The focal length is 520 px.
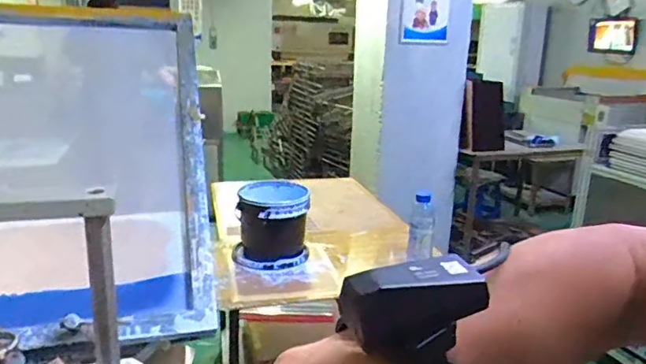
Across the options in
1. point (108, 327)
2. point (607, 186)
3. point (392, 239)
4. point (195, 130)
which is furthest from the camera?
point (607, 186)

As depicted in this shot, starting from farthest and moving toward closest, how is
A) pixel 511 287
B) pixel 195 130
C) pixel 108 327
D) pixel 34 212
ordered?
pixel 195 130, pixel 108 327, pixel 34 212, pixel 511 287

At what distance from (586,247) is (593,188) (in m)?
1.996

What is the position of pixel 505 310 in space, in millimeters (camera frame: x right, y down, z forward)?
(100, 71, 284)

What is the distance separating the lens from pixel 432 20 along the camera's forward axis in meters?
2.611

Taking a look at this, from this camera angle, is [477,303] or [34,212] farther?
[34,212]

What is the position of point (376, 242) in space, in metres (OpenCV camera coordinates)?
(0.168, 0.188, 1.609)

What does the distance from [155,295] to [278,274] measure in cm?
40.1

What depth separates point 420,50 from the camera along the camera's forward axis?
2622 millimetres

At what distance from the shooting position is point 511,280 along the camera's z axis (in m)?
0.286

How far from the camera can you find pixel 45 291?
3.332ft

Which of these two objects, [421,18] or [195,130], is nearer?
[195,130]

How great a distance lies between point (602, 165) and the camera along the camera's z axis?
6.567ft

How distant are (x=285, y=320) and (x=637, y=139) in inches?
59.75

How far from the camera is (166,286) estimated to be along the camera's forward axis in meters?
1.050

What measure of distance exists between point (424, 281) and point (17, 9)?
1.573m

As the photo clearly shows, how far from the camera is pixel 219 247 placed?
5.055 ft

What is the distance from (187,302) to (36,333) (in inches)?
10.47

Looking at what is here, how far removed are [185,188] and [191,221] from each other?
9.4 centimetres

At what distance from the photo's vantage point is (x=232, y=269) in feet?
4.517

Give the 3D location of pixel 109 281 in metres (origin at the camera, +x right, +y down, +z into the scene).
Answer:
(-0.188, 0.088, 0.455)

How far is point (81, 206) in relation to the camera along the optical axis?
0.412 meters

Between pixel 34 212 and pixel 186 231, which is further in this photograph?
pixel 186 231
